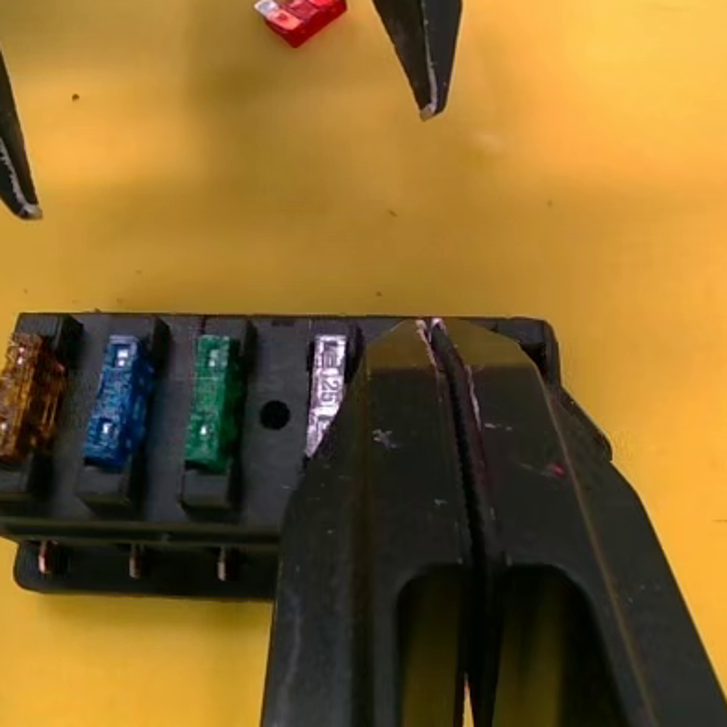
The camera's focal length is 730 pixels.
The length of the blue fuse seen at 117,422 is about 2 cm.
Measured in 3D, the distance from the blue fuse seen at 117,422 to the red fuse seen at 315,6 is 12 cm.
